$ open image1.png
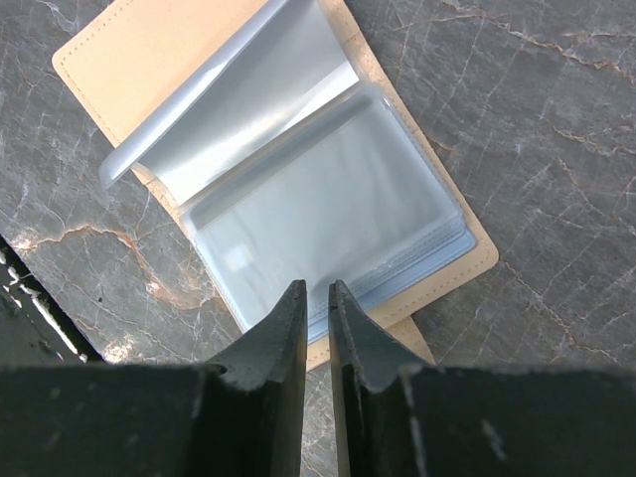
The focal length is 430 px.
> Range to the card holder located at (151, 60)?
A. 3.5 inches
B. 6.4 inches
B
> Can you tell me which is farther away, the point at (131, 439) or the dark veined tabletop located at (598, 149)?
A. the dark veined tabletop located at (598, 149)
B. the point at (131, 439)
A
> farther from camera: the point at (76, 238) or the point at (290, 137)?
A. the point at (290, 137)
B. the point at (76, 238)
B
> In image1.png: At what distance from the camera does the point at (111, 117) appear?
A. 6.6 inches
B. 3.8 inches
A
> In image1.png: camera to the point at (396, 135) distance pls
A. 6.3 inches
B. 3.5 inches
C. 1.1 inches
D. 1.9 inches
A
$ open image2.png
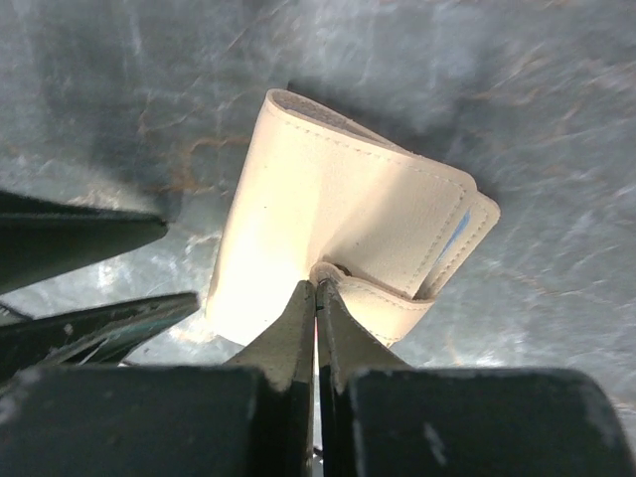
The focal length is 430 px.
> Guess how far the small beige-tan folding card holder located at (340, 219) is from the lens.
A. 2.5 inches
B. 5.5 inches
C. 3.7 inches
B
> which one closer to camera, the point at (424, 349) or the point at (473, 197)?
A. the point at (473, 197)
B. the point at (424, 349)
A
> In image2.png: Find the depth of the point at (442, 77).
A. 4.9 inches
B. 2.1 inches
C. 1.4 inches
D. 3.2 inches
A
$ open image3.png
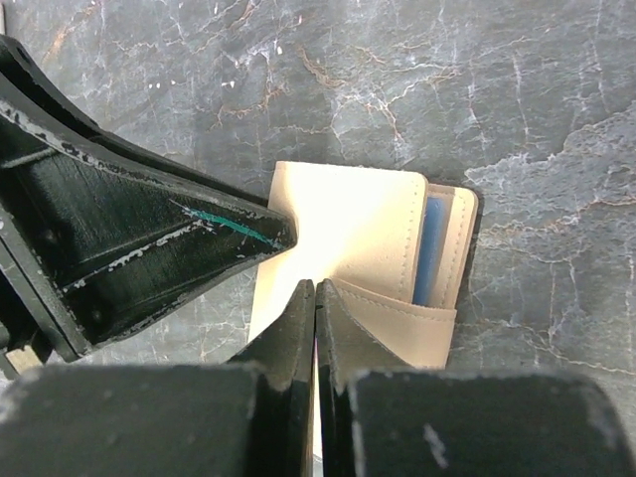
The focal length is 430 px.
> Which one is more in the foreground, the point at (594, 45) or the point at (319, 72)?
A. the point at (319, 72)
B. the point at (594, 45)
B
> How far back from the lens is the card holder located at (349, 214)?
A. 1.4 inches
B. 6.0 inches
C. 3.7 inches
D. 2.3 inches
B
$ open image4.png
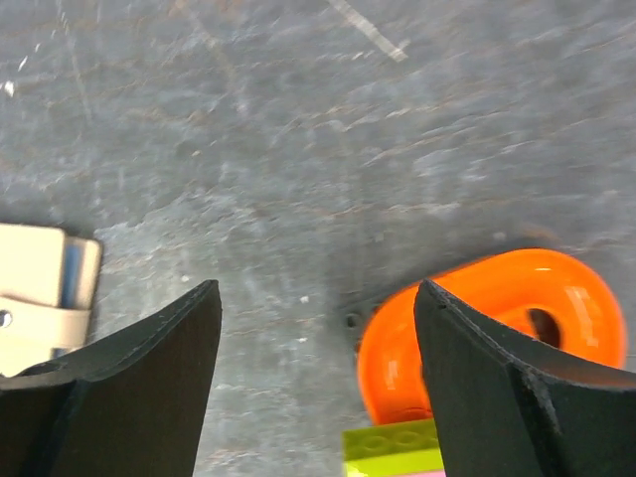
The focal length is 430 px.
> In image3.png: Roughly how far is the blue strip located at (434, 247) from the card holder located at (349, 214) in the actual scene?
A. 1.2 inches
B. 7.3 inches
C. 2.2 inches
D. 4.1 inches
A
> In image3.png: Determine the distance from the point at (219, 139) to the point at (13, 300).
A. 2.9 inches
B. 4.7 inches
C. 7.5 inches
B
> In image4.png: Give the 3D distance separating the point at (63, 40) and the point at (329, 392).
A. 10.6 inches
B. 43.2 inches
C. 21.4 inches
A
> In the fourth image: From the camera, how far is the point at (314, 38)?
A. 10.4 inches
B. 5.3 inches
A
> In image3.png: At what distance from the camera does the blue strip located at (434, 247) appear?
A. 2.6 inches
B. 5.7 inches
B
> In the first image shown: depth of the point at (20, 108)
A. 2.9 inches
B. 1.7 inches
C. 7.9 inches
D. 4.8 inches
C
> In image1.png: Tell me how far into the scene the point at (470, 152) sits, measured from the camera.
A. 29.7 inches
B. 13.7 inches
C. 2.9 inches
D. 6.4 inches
D
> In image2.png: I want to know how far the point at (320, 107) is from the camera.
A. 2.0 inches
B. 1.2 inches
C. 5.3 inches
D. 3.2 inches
C
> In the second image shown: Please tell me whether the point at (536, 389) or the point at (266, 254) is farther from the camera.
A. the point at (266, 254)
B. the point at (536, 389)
A
